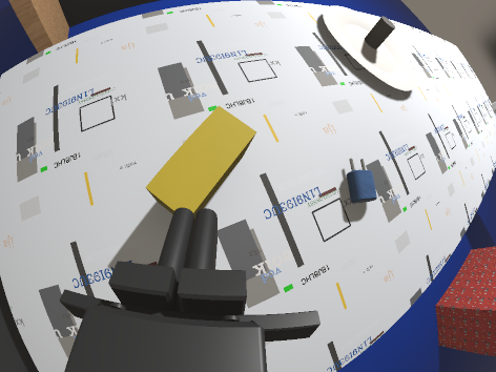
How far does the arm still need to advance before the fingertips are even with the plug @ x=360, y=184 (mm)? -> 116
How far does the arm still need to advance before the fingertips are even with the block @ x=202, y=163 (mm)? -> 71
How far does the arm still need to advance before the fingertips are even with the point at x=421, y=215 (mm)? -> 121
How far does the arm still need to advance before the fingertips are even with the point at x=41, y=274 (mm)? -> 9
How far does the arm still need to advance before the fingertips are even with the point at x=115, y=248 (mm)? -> 50
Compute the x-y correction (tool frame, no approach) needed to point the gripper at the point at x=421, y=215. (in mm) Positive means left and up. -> [-315, -112]
